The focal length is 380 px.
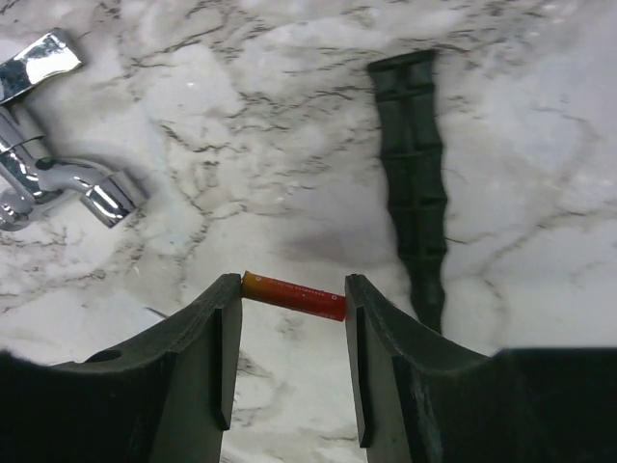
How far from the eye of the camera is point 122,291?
0.691 feet

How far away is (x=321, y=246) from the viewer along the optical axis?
0.169 m

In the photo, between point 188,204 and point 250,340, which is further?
point 250,340

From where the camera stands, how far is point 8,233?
0.699ft

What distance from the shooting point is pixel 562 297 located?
6.03 inches

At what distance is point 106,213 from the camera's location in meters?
0.165

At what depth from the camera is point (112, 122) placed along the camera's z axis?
0.550ft

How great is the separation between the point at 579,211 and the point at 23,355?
335 mm

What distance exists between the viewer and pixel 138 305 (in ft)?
0.696

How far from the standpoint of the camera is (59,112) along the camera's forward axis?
172 millimetres

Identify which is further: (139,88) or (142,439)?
(139,88)

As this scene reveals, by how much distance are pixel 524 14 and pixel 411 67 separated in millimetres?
39

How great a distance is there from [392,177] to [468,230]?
3.9 centimetres

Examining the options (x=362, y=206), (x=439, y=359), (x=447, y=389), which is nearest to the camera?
(x=447, y=389)

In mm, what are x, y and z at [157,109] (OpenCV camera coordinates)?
(-65, -53, 160)

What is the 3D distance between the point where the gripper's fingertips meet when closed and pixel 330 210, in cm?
3.5

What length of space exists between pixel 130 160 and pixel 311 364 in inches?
5.32

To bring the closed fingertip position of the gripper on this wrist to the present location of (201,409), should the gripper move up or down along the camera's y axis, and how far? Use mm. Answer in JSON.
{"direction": "down", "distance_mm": 22}

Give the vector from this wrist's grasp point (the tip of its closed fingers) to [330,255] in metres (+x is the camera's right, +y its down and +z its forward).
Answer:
(0.015, -0.010, 0.021)

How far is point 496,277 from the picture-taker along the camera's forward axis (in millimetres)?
156

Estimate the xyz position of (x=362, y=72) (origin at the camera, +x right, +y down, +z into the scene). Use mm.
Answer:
(18, -58, 136)

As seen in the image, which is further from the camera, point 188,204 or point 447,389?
point 188,204

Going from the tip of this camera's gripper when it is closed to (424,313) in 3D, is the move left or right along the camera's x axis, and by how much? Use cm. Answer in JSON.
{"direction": "right", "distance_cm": 5.4}

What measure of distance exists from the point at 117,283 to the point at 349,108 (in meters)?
0.158

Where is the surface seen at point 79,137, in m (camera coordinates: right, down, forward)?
(-0.108, -0.045, 0.175)

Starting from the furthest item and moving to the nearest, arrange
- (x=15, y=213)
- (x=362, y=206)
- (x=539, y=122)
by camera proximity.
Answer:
(x=15, y=213) > (x=362, y=206) > (x=539, y=122)

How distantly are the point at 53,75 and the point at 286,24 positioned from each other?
0.336 ft
